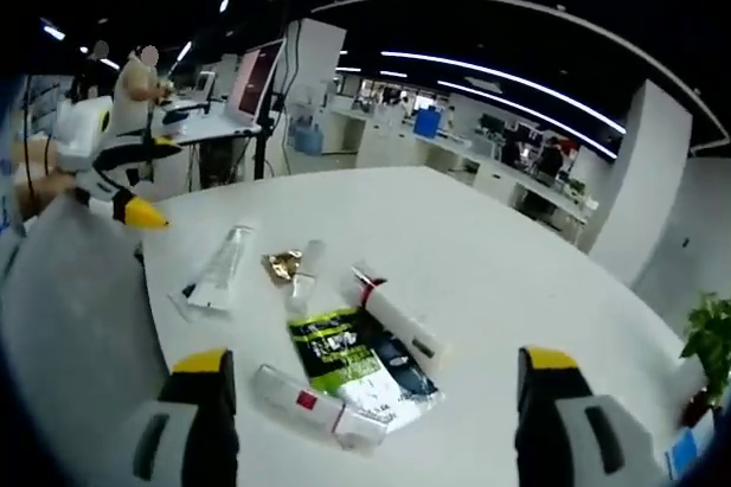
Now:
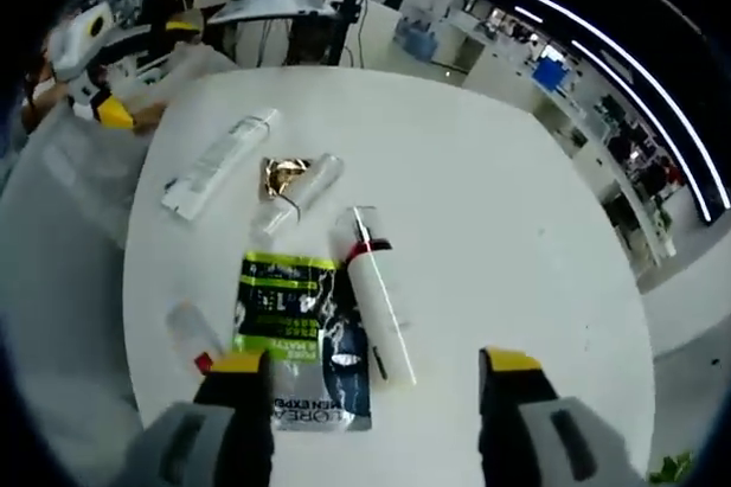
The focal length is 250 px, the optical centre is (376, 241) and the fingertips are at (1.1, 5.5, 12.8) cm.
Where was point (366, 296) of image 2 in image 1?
[388, 317]
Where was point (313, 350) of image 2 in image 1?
[374, 363]
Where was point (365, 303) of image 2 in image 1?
[389, 322]
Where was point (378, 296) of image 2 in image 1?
[398, 309]
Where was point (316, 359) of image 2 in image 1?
[380, 368]
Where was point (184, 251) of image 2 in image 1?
[232, 333]
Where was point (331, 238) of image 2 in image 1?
[342, 294]
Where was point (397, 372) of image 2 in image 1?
[437, 346]
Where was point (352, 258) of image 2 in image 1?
[366, 299]
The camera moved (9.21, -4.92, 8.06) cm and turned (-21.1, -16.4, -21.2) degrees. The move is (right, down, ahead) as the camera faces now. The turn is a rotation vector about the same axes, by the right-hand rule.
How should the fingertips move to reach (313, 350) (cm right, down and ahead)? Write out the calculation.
In image 1: (374, 363)
Lens distortion: small
Without the rotation = (374, 363) rotated by (21.1, 16.4, 21.2) degrees = (418, 270)
Shift in x = 418 - 313 = 105 px
Pixels from centre = 418 - 376 = 42 px
Depth = (focal length × move right - pixels from centre × move ahead) / shift = (250 × 9.21 - 42 × 8.06) / 105 = (2302.5 - 338.52) / 105 = 1963.98 / 105 = 18.7 cm
Right of the camera ≈ -5.2 cm
Down from the camera ≈ 9.0 cm
From the fingertips = (right, down, depth) - fingertips = (-5.2, 9.0, 18.7) - (1.1, 5.5, 12.8) = (-6.3, 3.5, 5.9) cm
If I closed now, would that point be between the fingertips? no
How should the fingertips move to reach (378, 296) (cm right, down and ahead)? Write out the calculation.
In image 1: (398, 309)
Lens distortion: small
Without the rotation = (398, 309) rotated by (21.1, 16.4, 21.2) degrees = (461, 235)
Shift in x = 461 - 378 = 83 px
Pixels from centre = 461 - 376 = 85 px
Depth = (focal length × move right - pixels from centre × move ahead) / shift = (250 × 9.21 - 85 × 8.06) / 83 = (2302.5 - 685.1) / 83 = 1617.4 / 83 = 19.5 cm
Right of the camera = (x - centre x) × depth / focal length = (378 - 376) × 19.5 / 250 = 0.2 cm
Down from the camera = (y - centre y) × depth / focal length = (296 - 241) × 19.5 / 250 = 4.3 cm
From the fingertips = (right, down, depth) - fingertips = (0.2, 4.3, 19.5) - (1.1, 5.5, 12.8) = (-0.9, -1.2, 6.7) cm
If I closed now, would that point be between the fingertips? no
